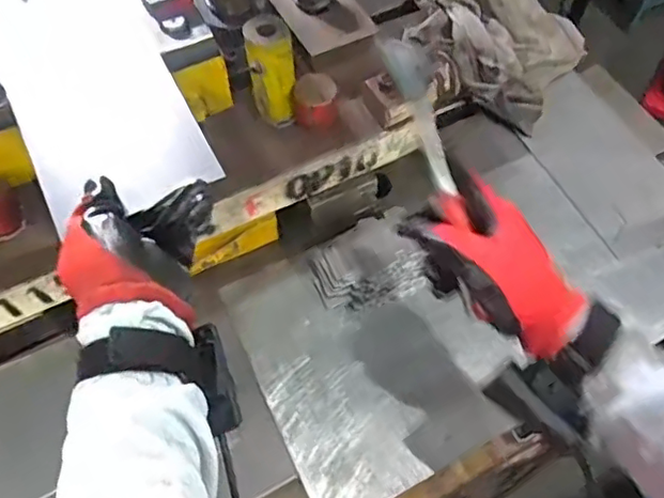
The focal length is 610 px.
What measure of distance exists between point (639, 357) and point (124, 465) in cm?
31.2

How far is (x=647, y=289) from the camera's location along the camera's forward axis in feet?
2.123

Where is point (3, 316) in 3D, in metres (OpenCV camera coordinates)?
(-0.271, 0.056, 0.530)

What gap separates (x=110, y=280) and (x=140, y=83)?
0.693ft

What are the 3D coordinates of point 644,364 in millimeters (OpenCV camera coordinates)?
(202, 75, 384)

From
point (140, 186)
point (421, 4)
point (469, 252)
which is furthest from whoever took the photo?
point (421, 4)

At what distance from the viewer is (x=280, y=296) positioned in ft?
2.132

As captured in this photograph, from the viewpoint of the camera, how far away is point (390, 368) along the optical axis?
2.139ft

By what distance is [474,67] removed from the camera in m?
0.774

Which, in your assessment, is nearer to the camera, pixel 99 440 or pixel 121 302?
pixel 99 440

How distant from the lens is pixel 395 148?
605mm

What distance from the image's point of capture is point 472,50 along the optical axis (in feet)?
2.517

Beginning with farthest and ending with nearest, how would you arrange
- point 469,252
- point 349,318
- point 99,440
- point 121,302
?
point 349,318
point 469,252
point 121,302
point 99,440

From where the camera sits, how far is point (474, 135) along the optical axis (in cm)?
74.5

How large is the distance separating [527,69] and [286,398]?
0.496 metres

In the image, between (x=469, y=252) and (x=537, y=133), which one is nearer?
(x=469, y=252)

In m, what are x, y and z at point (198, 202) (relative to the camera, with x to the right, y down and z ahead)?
(-0.091, -0.032, 0.427)

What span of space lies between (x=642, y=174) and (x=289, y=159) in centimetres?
43.5

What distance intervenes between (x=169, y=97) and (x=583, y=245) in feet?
1.530

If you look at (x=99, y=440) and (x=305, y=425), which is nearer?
(x=99, y=440)

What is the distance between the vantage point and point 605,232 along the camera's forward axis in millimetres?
674

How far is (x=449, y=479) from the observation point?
4.117 ft

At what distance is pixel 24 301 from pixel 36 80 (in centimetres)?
18.4
